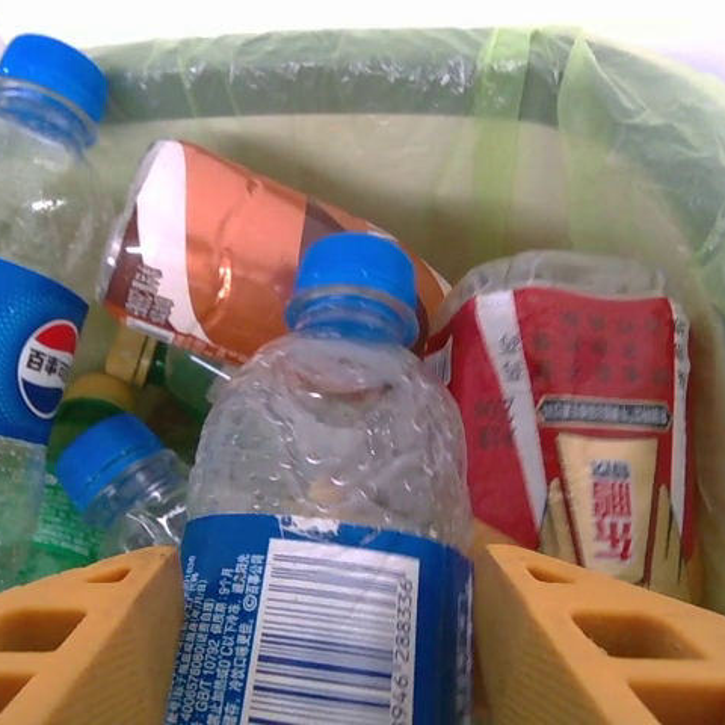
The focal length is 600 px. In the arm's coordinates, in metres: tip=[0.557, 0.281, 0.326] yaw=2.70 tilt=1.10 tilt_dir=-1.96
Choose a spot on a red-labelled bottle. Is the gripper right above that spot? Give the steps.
Red-labelled bottle: at (571, 408)
Spot straight below the gripper: (330, 573)
Error right in the image ~ 0.047 m
Error up in the image ~ 0.034 m
Image right, in the arm's axes = (cos(yaw), sin(yaw)) = (cos(2.70), sin(2.70)) = (-0.904, 0.427)
Image up, in the arm's axes = (-sin(yaw), cos(yaw)) = (-0.427, -0.904)
Move = error right * image right + error up * image up = 0.047 * (-0.904, 0.427) + 0.034 * (-0.427, -0.904) = (-0.057, -0.011) m
New position = tip + move = (0.557, 0.281) + (-0.057, -0.011) = (0.500, 0.270) m
Length of the move = sqrt((-0.057)**2 + (-0.011)**2) = 0.058 m
Lined up (within 0.02 m)? 0.058 >= 0.02, so no
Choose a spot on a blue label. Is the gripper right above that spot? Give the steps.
Blue label: at (330, 620)
Spot straight below the gripper: (330, 573)
Error right in the image ~ 0.001 m
Error up in the image ~ -0.009 m
Image right, in the arm's axes = (cos(yaw), sin(yaw)) = (cos(2.70), sin(2.70)) = (-0.904, 0.427)
Image up, in the arm's axes = (-sin(yaw), cos(yaw)) = (-0.427, -0.904)
Move = error right * image right + error up * image up = 0.001 * (-0.904, 0.427) + (-0.009) * (-0.427, -0.904) = (0.003, 0.009) m
New position = tip + move = (0.557, 0.281) + (0.003, 0.009) = (0.560, 0.290) m
Length of the move = sqrt(0.003**2 + 0.009**2) = 0.009 m
Lined up (within 0.02 m)? 0.009 < 0.02, so yes
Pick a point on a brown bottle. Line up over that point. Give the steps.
Brown bottle: at (240, 249)
Spot straight below the gripper: (330, 573)
Error right in the image ~ -0.025 m
Error up in the image ~ 0.086 m
Image right, in the arm's axes = (cos(yaw), sin(yaw)) = (cos(2.70), sin(2.70)) = (-0.904, 0.427)
Image up, in the arm's axes = (-sin(yaw), cos(yaw)) = (-0.427, -0.904)
Move = error right * image right + error up * image up = -0.025 * (-0.904, 0.427) + 0.086 * (-0.427, -0.904) = (-0.014, -0.088) m
New position = tip + move = (0.557, 0.281) + (-0.014, -0.088) = (0.543, 0.193) m
Length of the move = sqrt((-0.014)**2 + (-0.088)**2) = 0.089 m
Already lined up (within 0.02 m)? 0.089 >= 0.02, so no
